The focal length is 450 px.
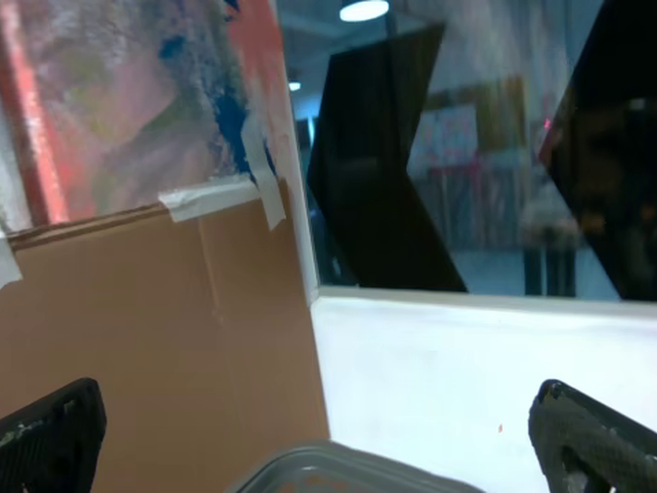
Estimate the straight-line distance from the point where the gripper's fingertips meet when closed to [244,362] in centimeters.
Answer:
66.1

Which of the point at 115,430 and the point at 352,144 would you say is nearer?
the point at 115,430

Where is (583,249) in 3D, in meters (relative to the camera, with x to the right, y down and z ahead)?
(0.350, 0.005, 0.619)

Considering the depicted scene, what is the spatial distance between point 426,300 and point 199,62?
52.5 centimetres

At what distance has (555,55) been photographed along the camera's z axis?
0.578m

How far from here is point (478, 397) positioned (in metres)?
0.731

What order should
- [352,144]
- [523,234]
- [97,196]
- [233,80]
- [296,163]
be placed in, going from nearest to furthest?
[97,196] → [523,234] → [233,80] → [352,144] → [296,163]

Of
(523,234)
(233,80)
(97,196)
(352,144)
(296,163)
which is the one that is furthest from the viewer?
(296,163)

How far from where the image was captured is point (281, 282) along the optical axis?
800mm

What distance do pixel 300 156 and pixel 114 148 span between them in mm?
375

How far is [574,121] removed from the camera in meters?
0.585

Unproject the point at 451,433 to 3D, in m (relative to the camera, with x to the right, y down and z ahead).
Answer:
(0.212, 0.324, 0.775)

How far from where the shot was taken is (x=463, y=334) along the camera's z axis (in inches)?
28.52

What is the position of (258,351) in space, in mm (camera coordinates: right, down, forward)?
(-120, 177, 748)

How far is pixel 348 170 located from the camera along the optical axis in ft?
2.628

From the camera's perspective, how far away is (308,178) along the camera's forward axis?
33.62 inches

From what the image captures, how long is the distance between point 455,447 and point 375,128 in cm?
56.5

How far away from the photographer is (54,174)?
489mm

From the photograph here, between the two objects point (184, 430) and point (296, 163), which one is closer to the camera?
point (184, 430)

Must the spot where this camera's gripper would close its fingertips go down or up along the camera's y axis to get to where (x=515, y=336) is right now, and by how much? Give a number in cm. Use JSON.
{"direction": "down", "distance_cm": 10.2}

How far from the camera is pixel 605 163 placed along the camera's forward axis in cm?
57.9

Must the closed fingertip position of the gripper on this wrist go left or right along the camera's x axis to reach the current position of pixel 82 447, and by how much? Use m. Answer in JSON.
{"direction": "left", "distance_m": 0.047}

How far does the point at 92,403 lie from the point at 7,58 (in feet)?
1.675

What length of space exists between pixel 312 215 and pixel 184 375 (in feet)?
1.266

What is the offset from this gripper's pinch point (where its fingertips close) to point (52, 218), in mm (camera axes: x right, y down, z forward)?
(-306, -65, 392)

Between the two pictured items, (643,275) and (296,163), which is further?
(296,163)

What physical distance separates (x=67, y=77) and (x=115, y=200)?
0.493 feet
